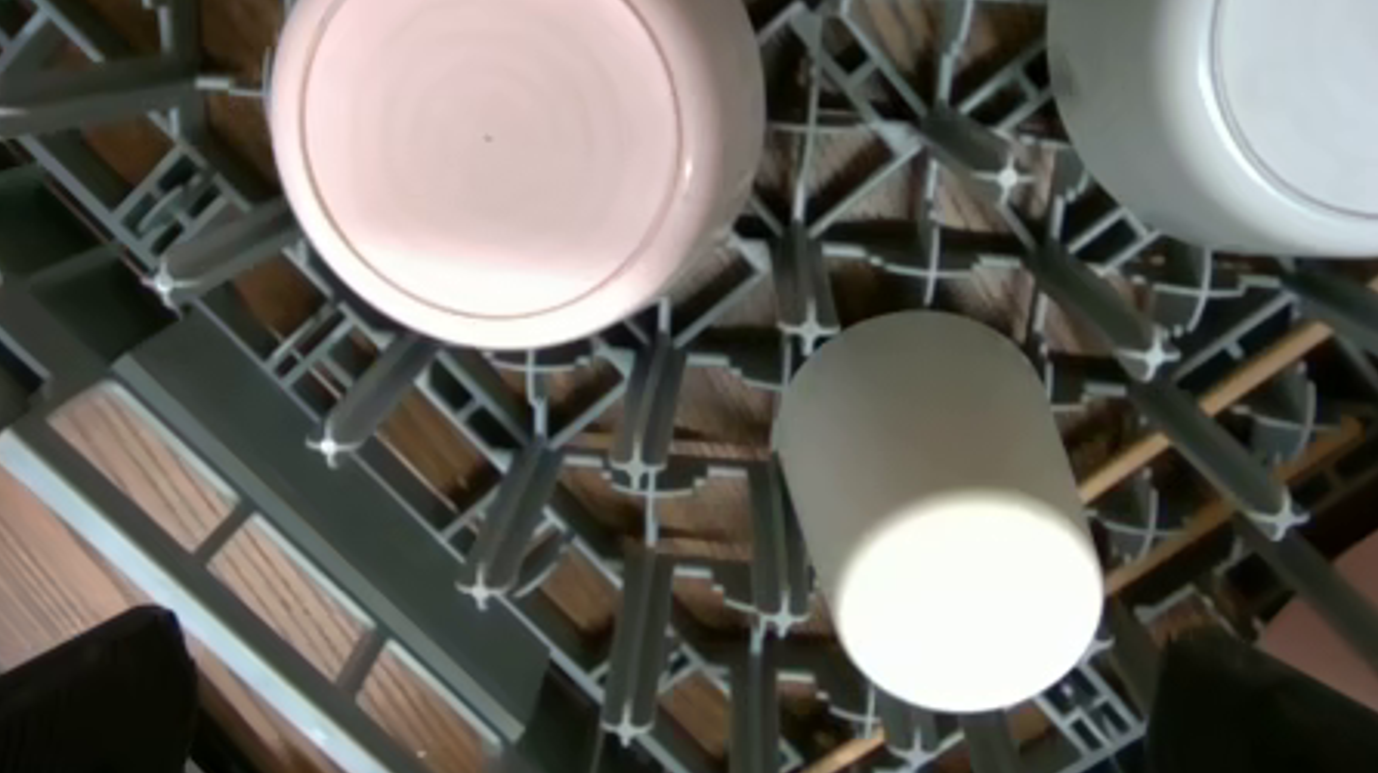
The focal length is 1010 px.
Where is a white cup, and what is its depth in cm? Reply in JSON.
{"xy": [925, 459], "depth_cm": 21.7}
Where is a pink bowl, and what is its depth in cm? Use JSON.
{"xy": [520, 72], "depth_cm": 20.3}
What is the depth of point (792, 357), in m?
0.295
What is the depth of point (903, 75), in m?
0.279
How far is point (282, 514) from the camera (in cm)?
28.4
